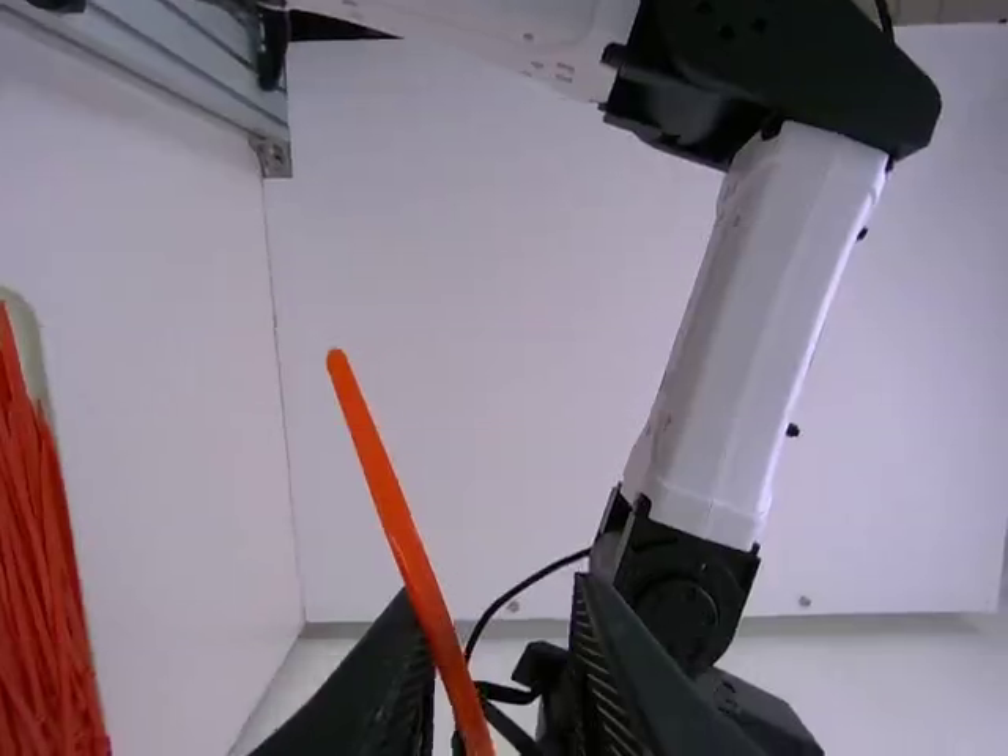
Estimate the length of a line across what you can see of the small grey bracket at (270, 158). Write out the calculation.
Physical size ≈ 4.7 cm
Edge pixels: (270, 139), (270, 178)
Apparent size = 178 - 139 = 39 px
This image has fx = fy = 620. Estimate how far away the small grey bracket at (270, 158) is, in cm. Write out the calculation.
Distance from the camera = focal length · physical size / apparent size = 620 · 4.7 / 39 = 74.7 cm
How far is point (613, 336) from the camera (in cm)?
80.9
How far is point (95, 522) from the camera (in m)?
0.450
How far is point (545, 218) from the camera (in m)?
0.779
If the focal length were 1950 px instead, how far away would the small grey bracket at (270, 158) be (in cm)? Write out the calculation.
Distance from the camera = focal length · physical size / apparent size = 1950 · 4.7 / 39 = 235.0 cm
